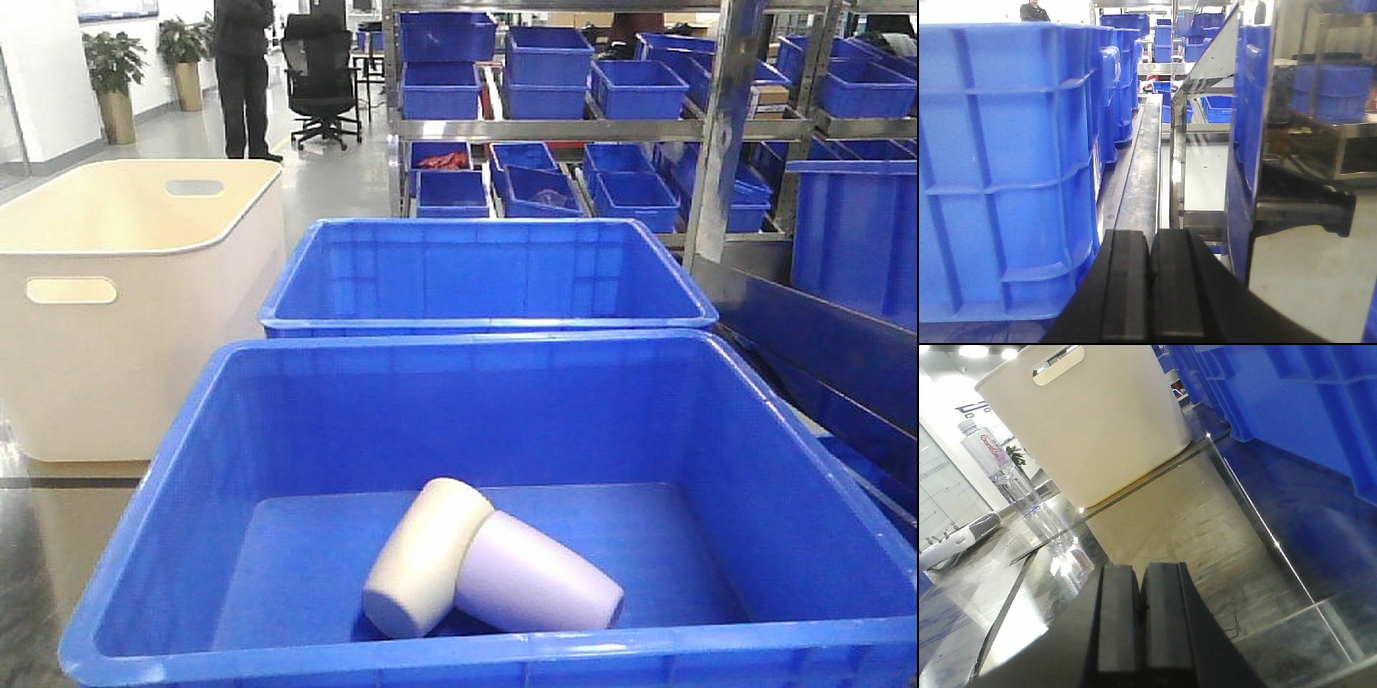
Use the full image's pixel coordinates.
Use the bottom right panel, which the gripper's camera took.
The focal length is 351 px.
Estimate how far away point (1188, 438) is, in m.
0.536
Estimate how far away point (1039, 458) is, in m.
0.516
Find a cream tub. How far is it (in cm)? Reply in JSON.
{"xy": [1098, 423], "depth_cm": 49.9}
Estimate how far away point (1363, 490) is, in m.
0.222
